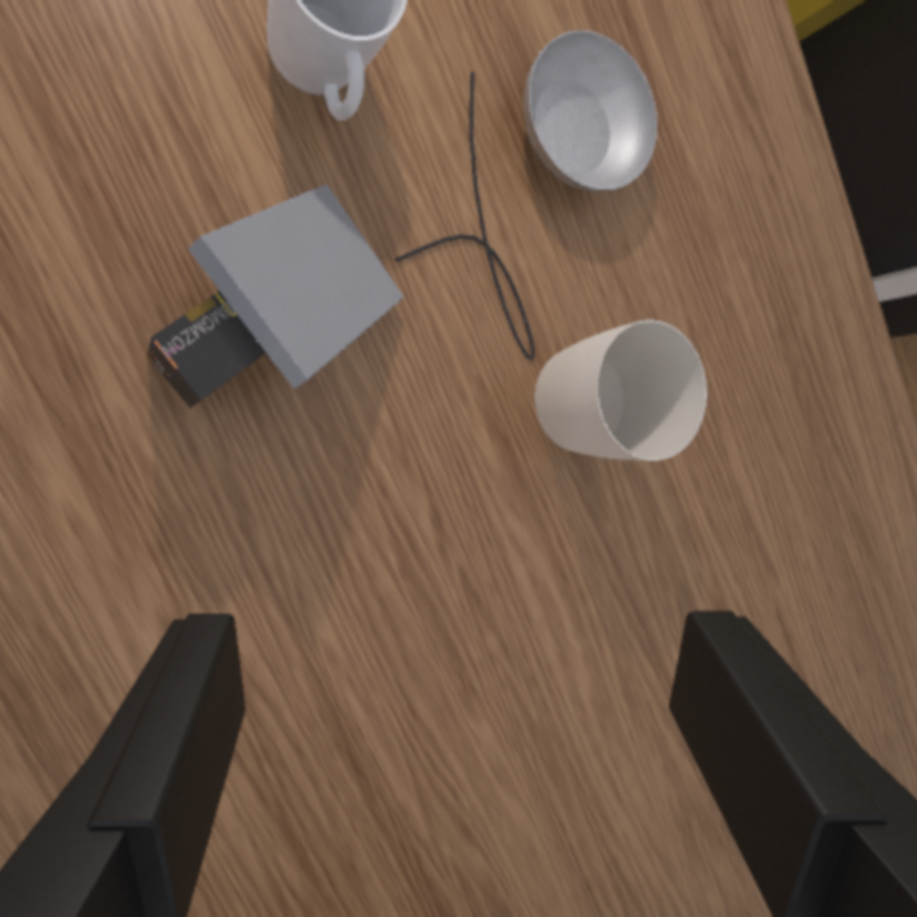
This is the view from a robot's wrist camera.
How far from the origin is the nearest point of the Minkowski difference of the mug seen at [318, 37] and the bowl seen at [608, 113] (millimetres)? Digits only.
126
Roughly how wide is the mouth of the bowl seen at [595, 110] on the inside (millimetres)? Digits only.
127
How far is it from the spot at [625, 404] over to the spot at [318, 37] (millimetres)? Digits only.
378
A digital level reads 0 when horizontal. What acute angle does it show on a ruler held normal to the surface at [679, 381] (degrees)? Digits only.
2
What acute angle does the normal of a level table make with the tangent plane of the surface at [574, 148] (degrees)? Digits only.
90
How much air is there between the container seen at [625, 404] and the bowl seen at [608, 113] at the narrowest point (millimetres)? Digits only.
120
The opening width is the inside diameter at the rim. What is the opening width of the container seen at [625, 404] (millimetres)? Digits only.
104
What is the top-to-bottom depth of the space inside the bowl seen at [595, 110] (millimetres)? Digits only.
30
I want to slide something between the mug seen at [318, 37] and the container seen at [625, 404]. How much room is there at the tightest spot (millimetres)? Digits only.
239
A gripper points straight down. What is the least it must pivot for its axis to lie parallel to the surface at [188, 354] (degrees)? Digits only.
90
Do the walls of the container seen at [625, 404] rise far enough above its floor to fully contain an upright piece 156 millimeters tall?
no
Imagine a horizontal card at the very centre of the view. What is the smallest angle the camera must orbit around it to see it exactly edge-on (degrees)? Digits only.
63
